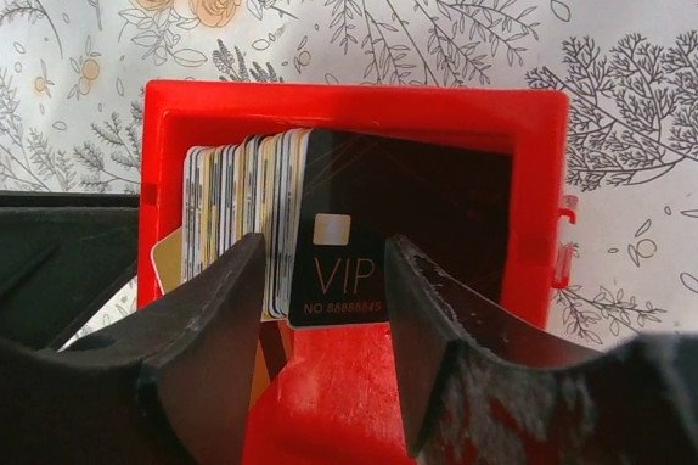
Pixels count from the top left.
Question: Is the black VIP card on the gripper's right or left side?
Answer: Right.

